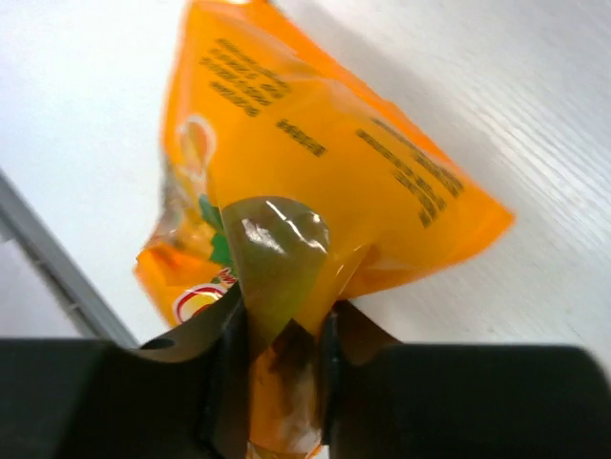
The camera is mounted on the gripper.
Operator: How far away from the viewer does the point at [52, 218] sit?
A) 51.2 centimetres B) 27.9 centimetres
Robot: B)
Operator: How far away from the viewer does the point at [209, 234] sit?
A) 14.6 centimetres B) 31.3 centimetres C) 21.4 centimetres
Robot: A)
Operator: How far away from the viewer does the point at [555, 88] sit?
A) 4.6 centimetres B) 2.5 centimetres C) 14.9 centimetres D) 8.3 centimetres
Robot: C)
Operator: How far away from the viewer does the point at [582, 102] sit?
A) 14.7 centimetres B) 29.9 centimetres
Robot: A)
